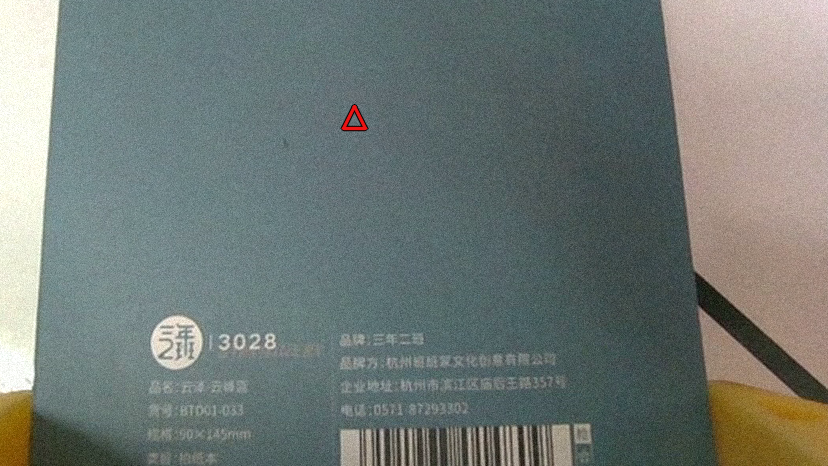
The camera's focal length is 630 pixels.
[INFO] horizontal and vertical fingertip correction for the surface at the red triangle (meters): 0.002 to the left; 0.039 up
